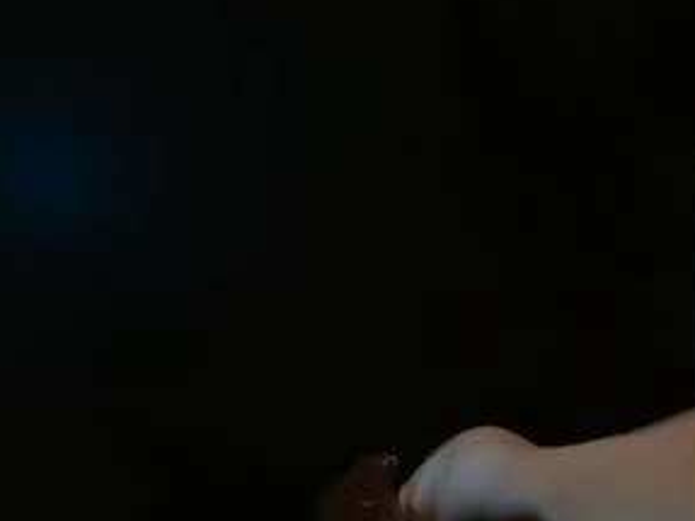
Quick one: depth of the spot at pixel x=173, y=81? Use mm. Answer in JSON.
Answer:
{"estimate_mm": 858}
Quick one: depth of the spot at pixel x=403, y=212? Use mm. Answer in JSON.
Answer:
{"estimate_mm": 855}
Quick one: depth of the spot at pixel x=606, y=42? Use mm. Answer in JSON.
Answer:
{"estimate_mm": 883}
Quick one: depth of the spot at pixel x=1, y=481? Use mm. Answer in JSON.
Answer:
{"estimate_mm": 826}
Quick one: depth of the spot at pixel x=303, y=66? Use mm. Answer in JSON.
Answer:
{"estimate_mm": 861}
Quick one: depth of the spot at pixel x=243, y=64? Use mm. Answer in JSON.
Answer:
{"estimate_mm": 860}
